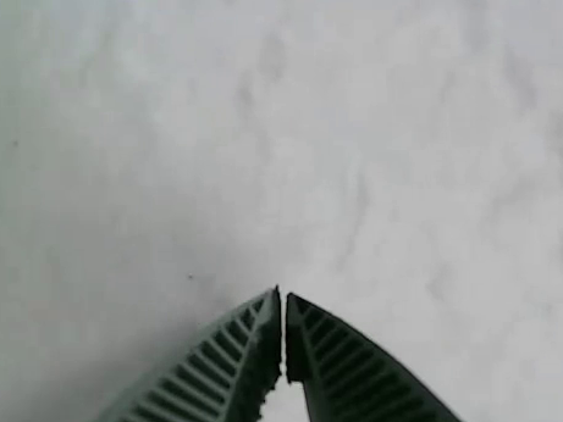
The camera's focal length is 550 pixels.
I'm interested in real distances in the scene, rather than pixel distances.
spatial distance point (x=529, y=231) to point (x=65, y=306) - 12 cm.
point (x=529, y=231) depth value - 15 cm.
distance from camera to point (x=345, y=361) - 10 cm.
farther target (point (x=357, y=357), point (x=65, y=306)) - Point (x=65, y=306).
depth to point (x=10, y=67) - 15 cm.
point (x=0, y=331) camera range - 14 cm.
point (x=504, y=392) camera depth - 14 cm.
